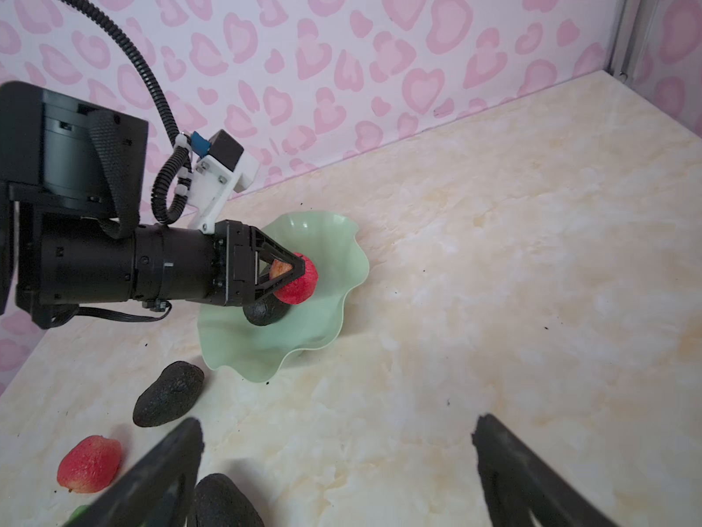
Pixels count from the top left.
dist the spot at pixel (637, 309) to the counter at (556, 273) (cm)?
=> 6.4
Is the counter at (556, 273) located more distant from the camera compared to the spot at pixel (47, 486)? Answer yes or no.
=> no
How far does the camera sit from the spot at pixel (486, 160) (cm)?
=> 44.9
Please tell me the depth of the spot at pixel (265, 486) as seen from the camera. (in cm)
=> 27.7
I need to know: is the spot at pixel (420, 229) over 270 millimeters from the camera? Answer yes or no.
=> yes
